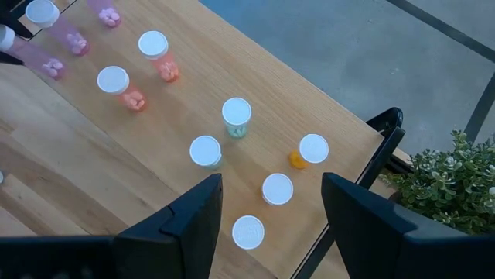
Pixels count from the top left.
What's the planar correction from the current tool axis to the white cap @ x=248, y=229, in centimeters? Shift 1.4 cm to the left and 8.3 cm down.
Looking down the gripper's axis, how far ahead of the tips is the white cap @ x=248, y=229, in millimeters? The white cap @ x=248, y=229 is 69 mm ahead.
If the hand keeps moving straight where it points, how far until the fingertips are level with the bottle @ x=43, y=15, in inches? Still 6.6 in.
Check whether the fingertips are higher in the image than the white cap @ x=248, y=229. Yes.
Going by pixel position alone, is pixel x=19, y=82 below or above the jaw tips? Pixel x=19, y=82 appears above the jaw tips in the camera image.
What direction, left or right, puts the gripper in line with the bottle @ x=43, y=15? left
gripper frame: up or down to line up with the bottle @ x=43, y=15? For pointing at the bottle @ x=43, y=15, the required vertical shift in the tool frame is up.
